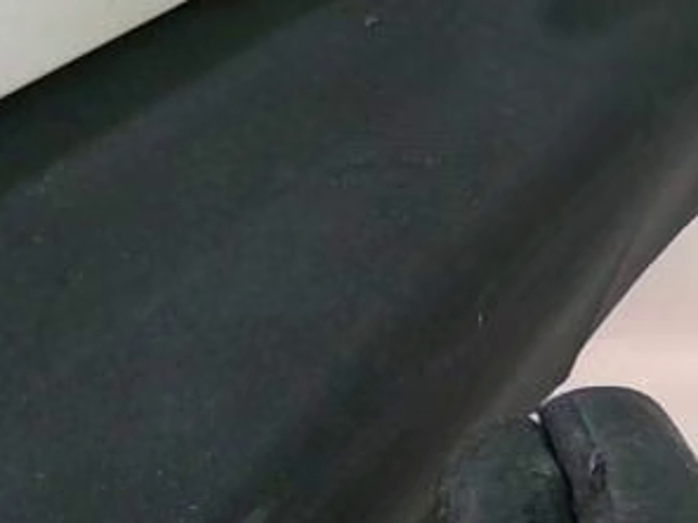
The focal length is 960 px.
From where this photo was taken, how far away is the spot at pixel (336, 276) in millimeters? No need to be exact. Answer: 208 millimeters
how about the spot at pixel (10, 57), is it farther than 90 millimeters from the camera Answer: Yes
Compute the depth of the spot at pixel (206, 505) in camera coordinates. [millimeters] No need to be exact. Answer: 177 millimeters
